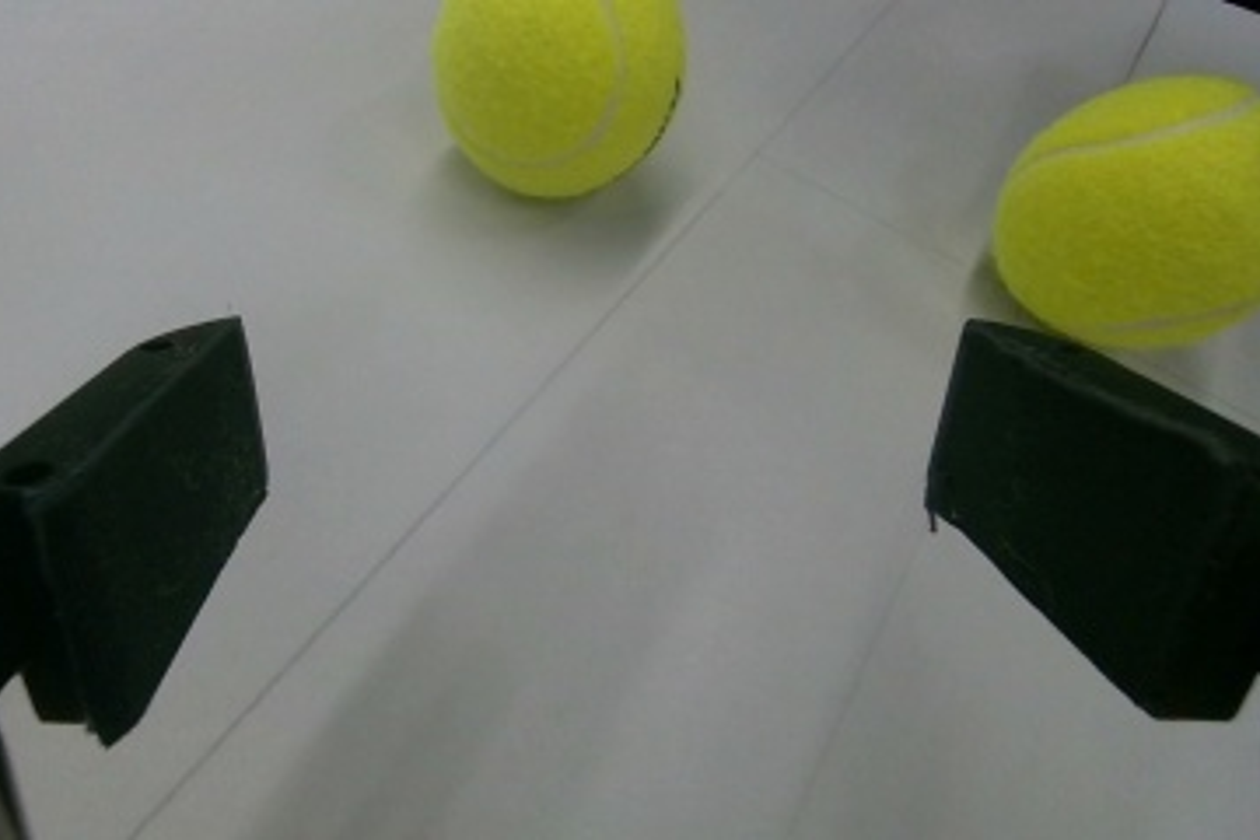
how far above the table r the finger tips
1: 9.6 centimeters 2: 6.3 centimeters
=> 2: 6.3 centimeters
